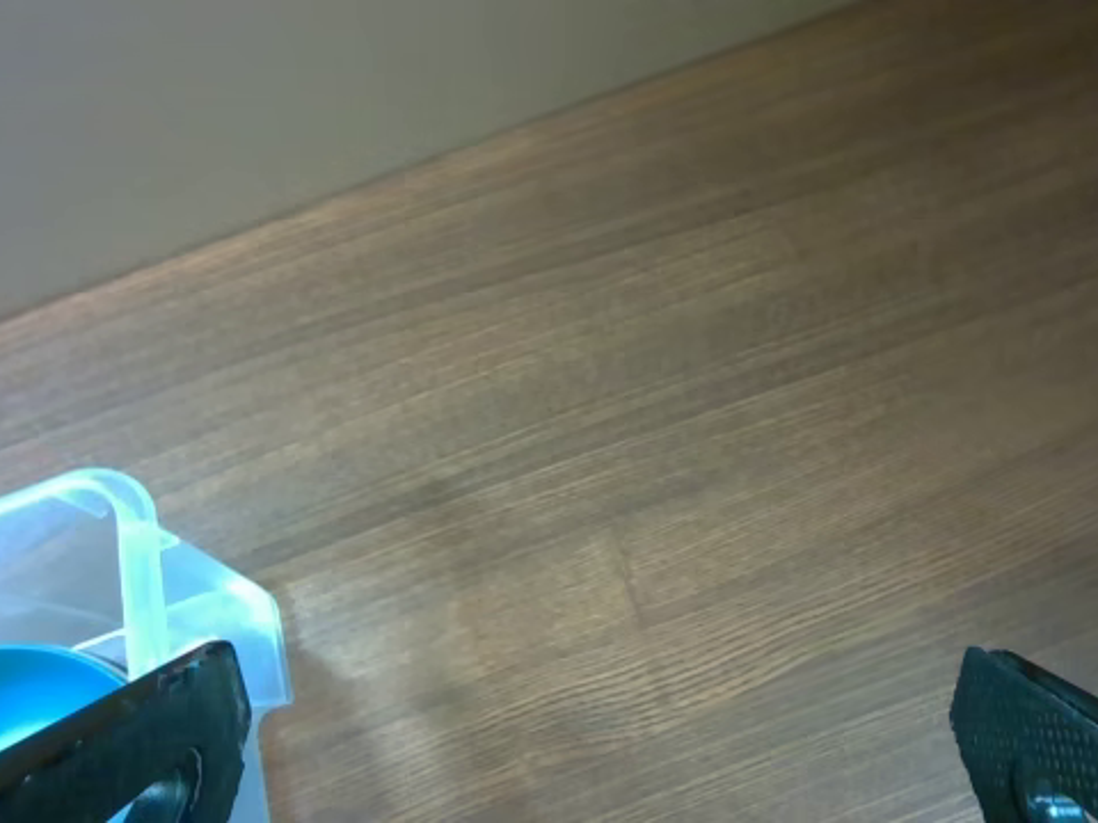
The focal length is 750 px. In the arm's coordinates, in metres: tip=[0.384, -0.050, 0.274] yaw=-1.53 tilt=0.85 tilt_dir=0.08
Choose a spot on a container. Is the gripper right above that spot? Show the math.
Container: pixel (53, 568)
Spot straight below the gripper: (648, 725)
Error right in the picture ≈ -0.255 m
Error up in the picture ≈ 0.058 m
Picture right, in the arm's axes = (cos(yaw), sin(yaw)) = (cos(-1.53), sin(-1.53)) = (0.041, -0.999)
Picture up, in the arm's axes = (-sin(yaw), cos(yaw)) = (0.999, 0.041)
Move = error right × picture right + error up × picture up = -0.255 × (0.041, -0.999) + 0.058 × (0.999, 0.041) = (0.047, 0.257) m
Goal = tip + move = (0.384, -0.050) + (0.047, 0.257) = (0.431, 0.207) m
Length of the move = √(0.047² + 0.257²) = 0.261 m
Lined up (within 0.02 m)? 0.261 ≥ 0.02, so no
